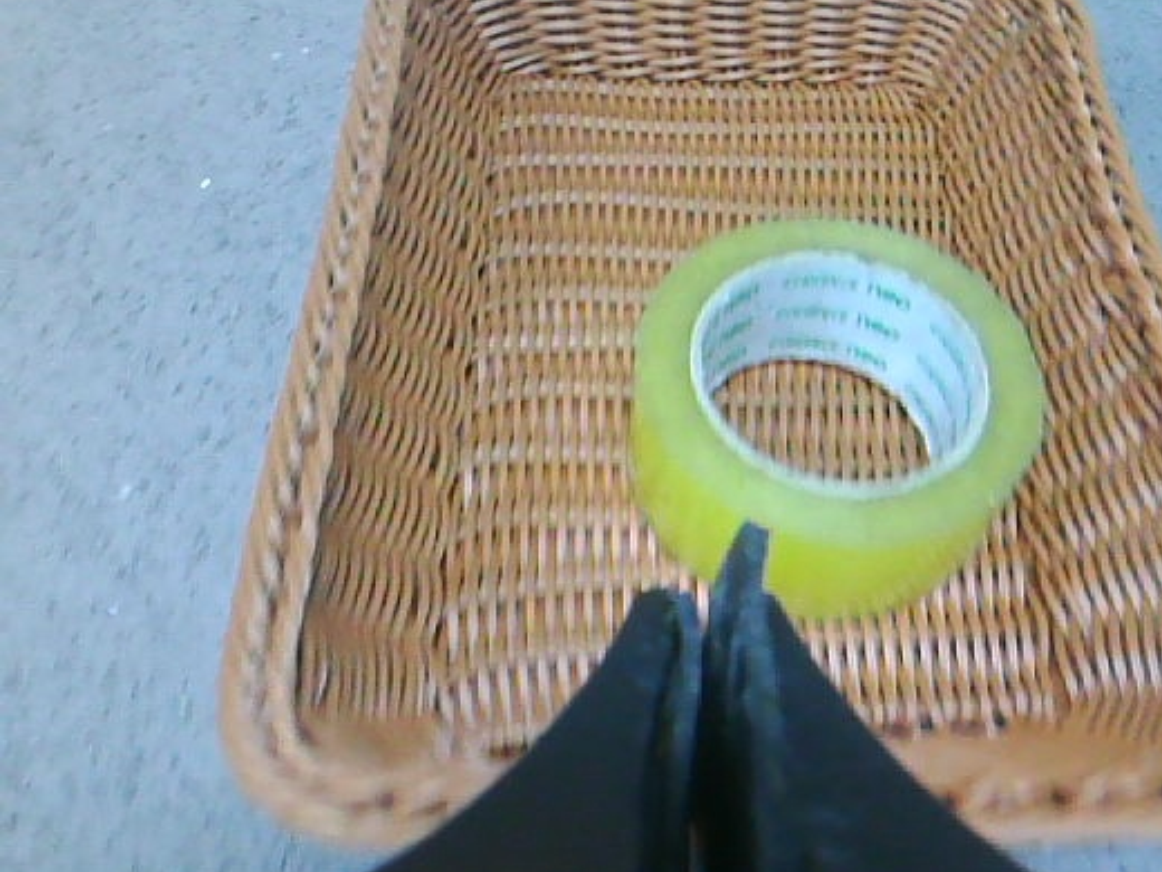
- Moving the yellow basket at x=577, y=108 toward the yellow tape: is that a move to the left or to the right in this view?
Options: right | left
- right
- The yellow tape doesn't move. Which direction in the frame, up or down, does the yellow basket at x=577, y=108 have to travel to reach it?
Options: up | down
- down
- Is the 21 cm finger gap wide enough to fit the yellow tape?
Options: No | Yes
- Yes
